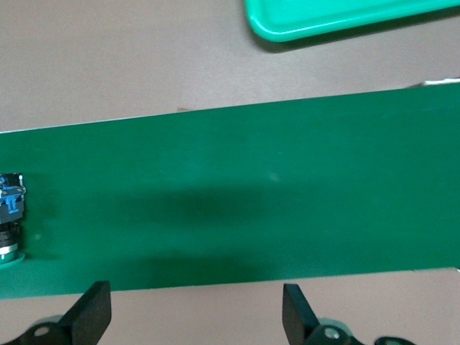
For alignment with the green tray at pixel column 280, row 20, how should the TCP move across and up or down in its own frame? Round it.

Adjust 7 cm to the right and 20 cm up.

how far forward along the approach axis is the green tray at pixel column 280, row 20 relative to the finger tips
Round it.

Approx. 14 cm.

